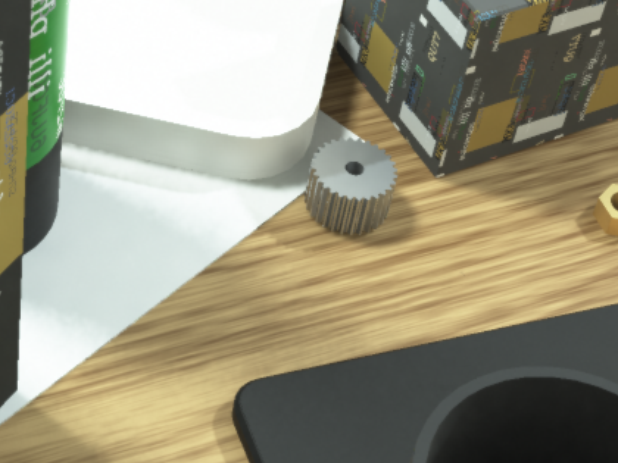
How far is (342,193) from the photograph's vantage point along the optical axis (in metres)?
0.57

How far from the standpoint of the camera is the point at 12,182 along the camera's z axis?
44.2 centimetres

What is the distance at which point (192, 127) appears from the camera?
0.57 metres

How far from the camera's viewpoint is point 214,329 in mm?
544

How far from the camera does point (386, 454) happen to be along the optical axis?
51.2 cm
